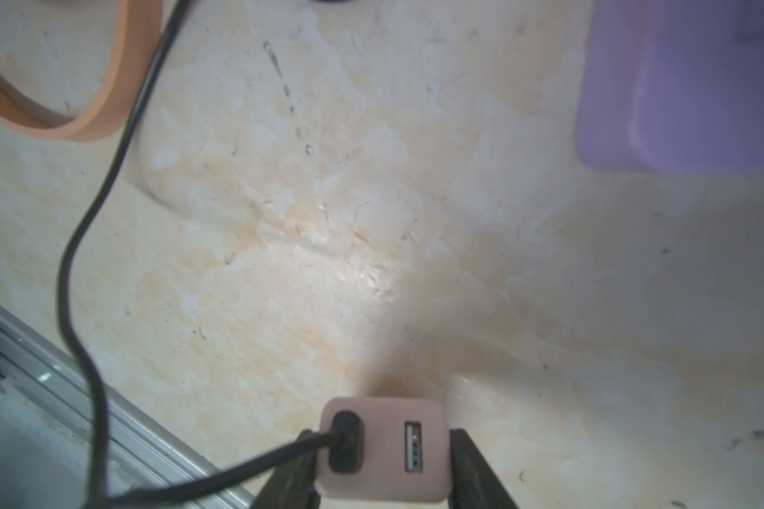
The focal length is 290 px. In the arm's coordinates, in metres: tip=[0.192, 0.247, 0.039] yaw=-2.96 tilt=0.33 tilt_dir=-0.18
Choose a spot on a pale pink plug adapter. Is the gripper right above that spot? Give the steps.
Pale pink plug adapter: at (405, 465)
Where the gripper would land: (384, 429)
Error right in the picture ≈ 0.010 m
Error up in the picture ≈ 0.004 m
Picture right, in the arm's axes = (cos(yaw), sin(yaw)) = (cos(-2.96), sin(-2.96)) = (-0.984, -0.181)
Picture up, in the arm's axes = (-sin(yaw), cos(yaw)) = (0.181, -0.984)
Move = error right * picture right + error up * picture up = 0.010 * (-0.984, -0.181) + 0.004 * (0.181, -0.984) = (-0.009, -0.006) m
New position = tip + move = (0.192, 0.247) + (-0.009, -0.006) = (0.183, 0.241) m
Length of the move = sqrt((-0.009)^2 + (-0.006)^2) = 0.011 m
Lined up (within 0.02 m)? 0.011 < 0.02, so yes
